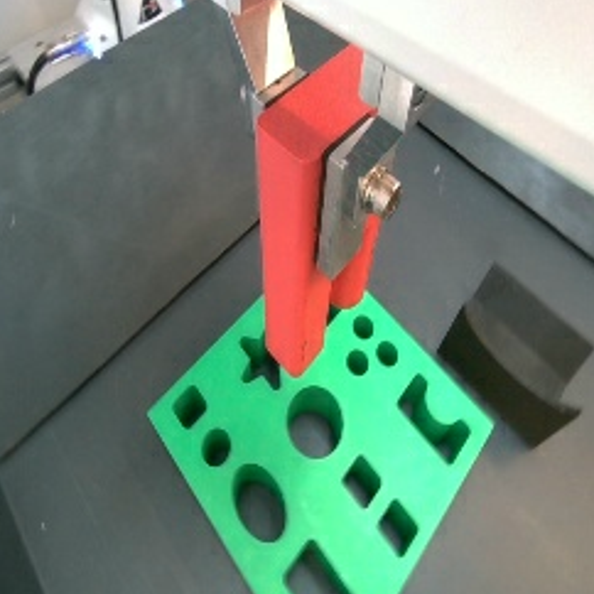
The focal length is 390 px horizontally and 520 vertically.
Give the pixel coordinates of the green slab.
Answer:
(317, 452)

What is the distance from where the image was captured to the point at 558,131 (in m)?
0.06

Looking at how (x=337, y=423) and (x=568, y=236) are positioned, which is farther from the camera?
(x=568, y=236)

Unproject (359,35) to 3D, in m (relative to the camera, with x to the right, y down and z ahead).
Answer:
(0.013, -0.041, 0.081)

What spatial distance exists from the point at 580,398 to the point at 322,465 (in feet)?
1.01

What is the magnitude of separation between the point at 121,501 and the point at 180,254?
0.21 meters

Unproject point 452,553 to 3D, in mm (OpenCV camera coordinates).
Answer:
(146, 181, 362)

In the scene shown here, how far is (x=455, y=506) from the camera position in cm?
38.0

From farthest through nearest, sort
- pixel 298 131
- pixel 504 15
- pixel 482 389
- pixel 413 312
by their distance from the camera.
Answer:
pixel 413 312 → pixel 482 389 → pixel 298 131 → pixel 504 15

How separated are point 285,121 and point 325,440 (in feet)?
1.04

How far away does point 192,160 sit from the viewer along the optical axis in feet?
1.51

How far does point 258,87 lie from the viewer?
13.0cm

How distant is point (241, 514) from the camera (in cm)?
36.6

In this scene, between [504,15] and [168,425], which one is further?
[168,425]

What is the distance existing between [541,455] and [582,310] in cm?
16.8

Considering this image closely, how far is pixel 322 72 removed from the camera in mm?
137

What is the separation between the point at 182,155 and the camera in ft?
1.48

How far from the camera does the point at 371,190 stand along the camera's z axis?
4.52 inches
